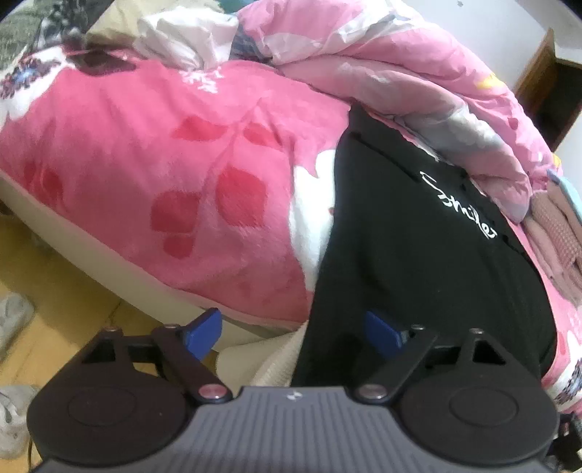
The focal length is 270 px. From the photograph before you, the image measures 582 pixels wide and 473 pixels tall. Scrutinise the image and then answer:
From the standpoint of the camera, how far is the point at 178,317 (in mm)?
414

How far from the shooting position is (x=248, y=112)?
277 mm

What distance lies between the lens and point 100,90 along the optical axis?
210 millimetres

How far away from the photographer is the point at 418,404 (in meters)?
0.051

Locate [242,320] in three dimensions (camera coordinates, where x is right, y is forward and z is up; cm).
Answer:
(-6.0, 31.8, -8.6)

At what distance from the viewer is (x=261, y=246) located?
0.732 feet

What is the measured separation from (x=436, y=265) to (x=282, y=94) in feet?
1.103

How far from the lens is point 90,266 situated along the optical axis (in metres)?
0.398

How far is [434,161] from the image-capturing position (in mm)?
498

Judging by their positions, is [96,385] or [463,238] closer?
[96,385]

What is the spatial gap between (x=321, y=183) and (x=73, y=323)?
23.92 inches

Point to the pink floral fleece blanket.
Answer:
(163, 163)

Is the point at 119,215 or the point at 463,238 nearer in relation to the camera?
the point at 119,215

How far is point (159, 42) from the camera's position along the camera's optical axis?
292mm

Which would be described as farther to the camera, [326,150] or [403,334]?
[326,150]

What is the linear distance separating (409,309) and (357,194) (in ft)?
0.395

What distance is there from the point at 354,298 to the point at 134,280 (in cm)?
34.9

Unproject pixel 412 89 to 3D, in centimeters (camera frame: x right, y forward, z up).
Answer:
(26.3, 47.8, 34.8)
